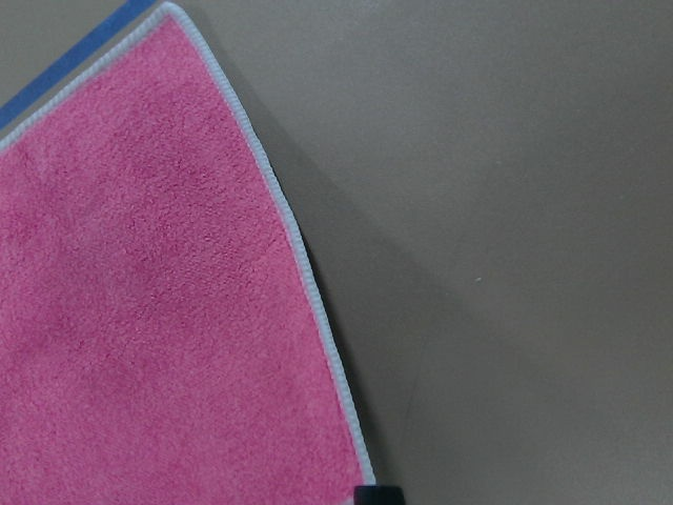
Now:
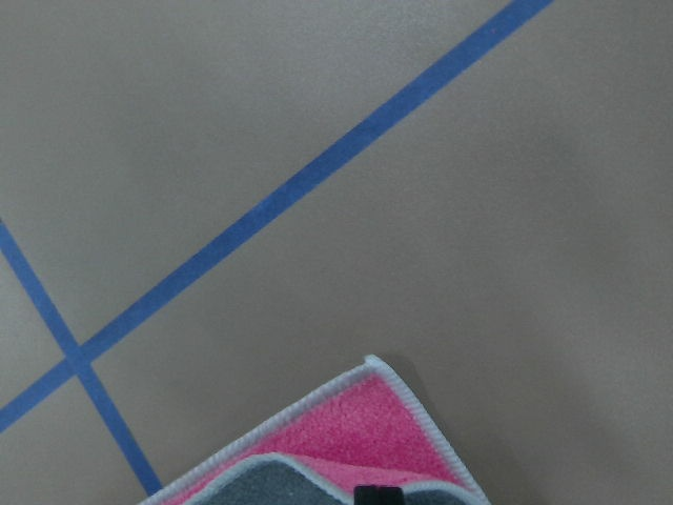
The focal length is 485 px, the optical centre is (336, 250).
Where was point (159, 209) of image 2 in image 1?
[23, 27]
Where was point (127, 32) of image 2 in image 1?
out of view
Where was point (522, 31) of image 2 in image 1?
out of view
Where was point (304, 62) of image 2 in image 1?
out of view
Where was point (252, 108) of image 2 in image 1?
out of view
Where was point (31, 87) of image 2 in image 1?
out of view
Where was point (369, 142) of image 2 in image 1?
out of view
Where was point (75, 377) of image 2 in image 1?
out of view
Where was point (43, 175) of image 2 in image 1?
out of view
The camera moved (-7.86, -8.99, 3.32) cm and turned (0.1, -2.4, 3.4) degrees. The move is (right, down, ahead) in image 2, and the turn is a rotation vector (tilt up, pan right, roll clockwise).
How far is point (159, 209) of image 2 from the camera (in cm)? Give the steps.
In image 1: (23, 27)
Lens distortion: small
Without the rotation = (23, 27) rotated by (-0.1, 2.4, -3.4) degrees = (39, 52)
Disparity in y = 52 - 209 = -157 px
Pixels from centre = 52 - 250 = -198 px
Depth = (focal length · move down - pixels from centre · move ahead) / disparity = (485 · (-8.99) - (-198) · 3.32) / (-157) = (-4360.15 - (-657.36)) / (-157) = -3702.79 / (-157) = 23.6 cm
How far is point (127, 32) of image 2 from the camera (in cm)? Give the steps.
In image 1: out of view, so can't triangulate
Depth ≈ 23.4 cm
